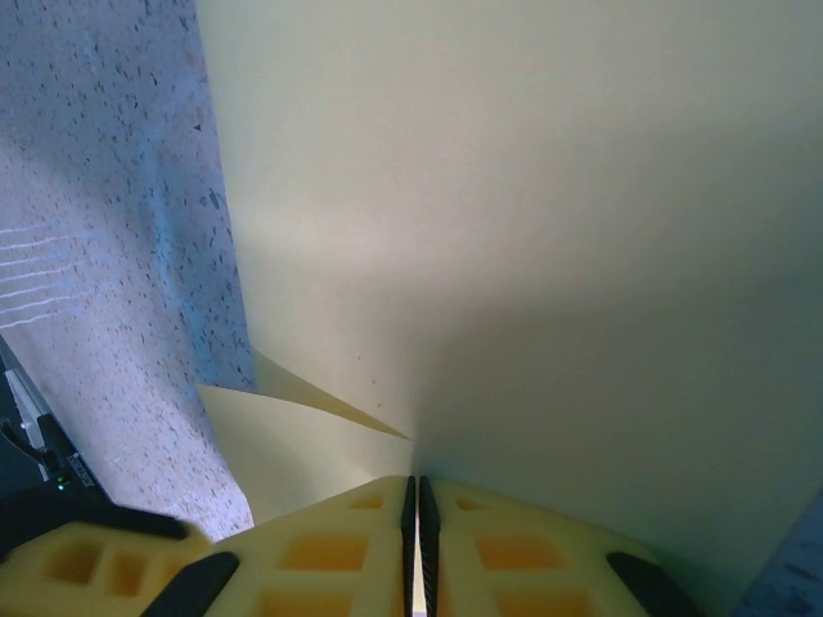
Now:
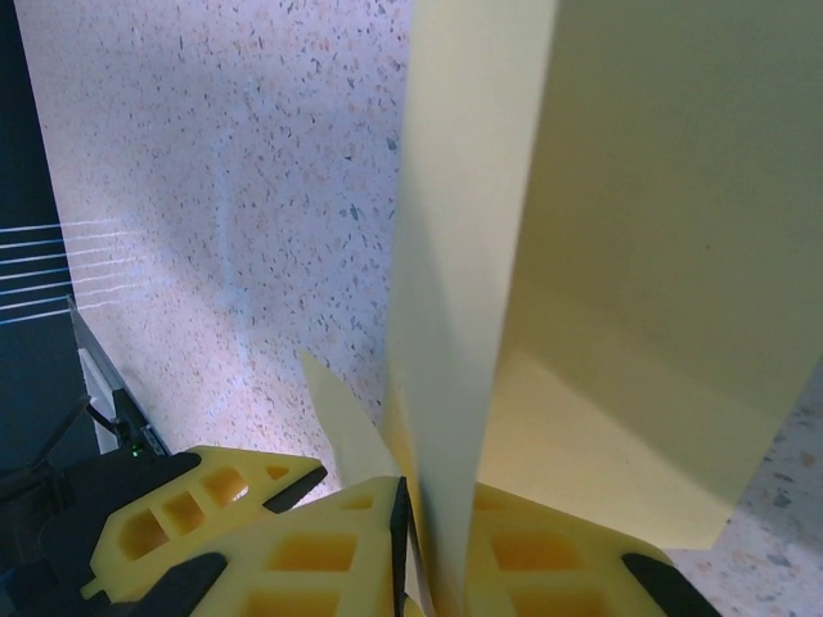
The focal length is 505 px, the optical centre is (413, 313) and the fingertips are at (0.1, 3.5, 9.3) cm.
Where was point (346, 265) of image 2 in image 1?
[217, 268]
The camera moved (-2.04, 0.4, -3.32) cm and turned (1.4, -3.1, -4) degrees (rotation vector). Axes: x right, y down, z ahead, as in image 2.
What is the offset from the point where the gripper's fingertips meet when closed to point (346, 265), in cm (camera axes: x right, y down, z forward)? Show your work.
In image 1: (217, 268)
Lens distortion: small
Without the rotation = (217, 268) rotated by (-1.4, 3.1, 4) degrees = (251, 269)
Parallax in x = 251 − 346 = -95 px
Pixels from centre = 251 − 413 = -162 px
Depth = (focal length × move right − pixels from centre × move ahead) / parallax = (505 × (-2.04) − (-162) × (-3.32)) / (-95) = (-1030.2 − 537.84) / (-95) = -1568.04 / (-95) = 16.5 cm
Right of the camera = (x − centre x) × depth / focal length = (346 − 413) × 16.5 / 505 = -2.2 cm
Down from the camera = (y − centre y) × depth / focal length = (265 − 313) × 16.5 / 505 = -1.6 cm
From the fingertips = (right, down, depth) − fingertips = (-2.2, -1.6, 16.5) − (0.1, 3.5, 9.3) = (-2.3, -5.1, 7.2) cm
Is that point where the fingertips would close? no
